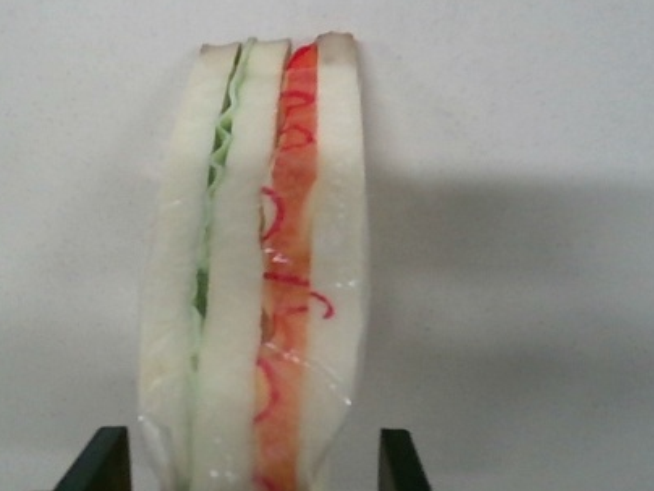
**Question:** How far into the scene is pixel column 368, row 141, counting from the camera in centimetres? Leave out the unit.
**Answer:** 19.4

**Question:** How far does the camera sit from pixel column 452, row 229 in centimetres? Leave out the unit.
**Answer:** 20.1

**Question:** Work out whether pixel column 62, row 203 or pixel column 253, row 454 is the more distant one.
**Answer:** pixel column 62, row 203

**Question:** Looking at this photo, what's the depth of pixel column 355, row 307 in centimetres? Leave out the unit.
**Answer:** 14.0

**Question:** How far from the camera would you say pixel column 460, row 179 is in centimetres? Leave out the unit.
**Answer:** 19.7

